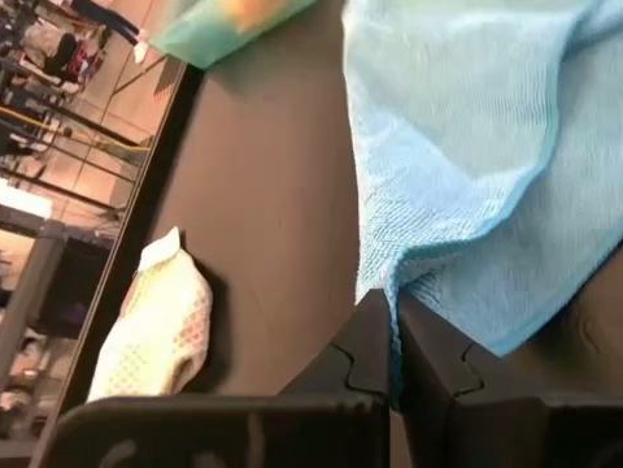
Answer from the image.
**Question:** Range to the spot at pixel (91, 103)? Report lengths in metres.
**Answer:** The estimated depth of the spot at pixel (91, 103) from the camera is 4.281 m.

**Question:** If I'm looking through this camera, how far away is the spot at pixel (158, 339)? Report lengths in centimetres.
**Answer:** The spot at pixel (158, 339) lies at roughly 37.0 cm from the camera.

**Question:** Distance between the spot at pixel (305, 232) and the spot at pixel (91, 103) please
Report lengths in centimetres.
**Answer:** In the real scene, the spot at pixel (305, 232) and the spot at pixel (91, 103) are separated by 468.6 cm, point to point.

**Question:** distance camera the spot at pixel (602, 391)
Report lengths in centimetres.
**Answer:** Seen from the camera, the spot at pixel (602, 391) lies at a depth of 14.2 cm.

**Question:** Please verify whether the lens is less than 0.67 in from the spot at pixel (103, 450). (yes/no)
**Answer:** no

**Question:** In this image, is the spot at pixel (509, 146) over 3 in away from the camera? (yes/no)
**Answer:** yes

